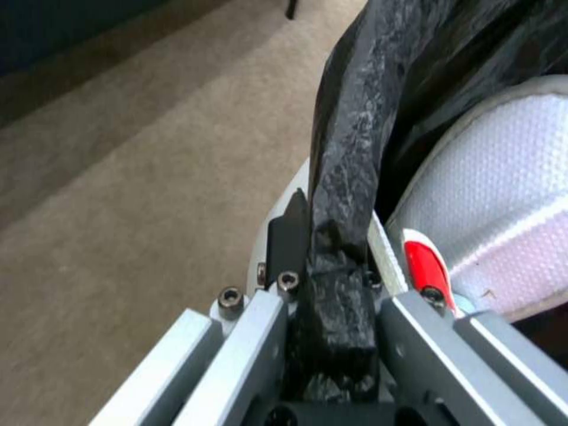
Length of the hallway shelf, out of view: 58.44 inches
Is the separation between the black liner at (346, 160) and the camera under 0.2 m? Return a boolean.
True
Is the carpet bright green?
No, it's brownish beige.
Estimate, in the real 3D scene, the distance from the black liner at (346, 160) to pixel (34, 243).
0.48 m
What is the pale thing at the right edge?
A padded, whitish textured fabric item.
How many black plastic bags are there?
There is one black plastic bag.
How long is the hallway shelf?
The hallway shelf is 58.44 inches long.
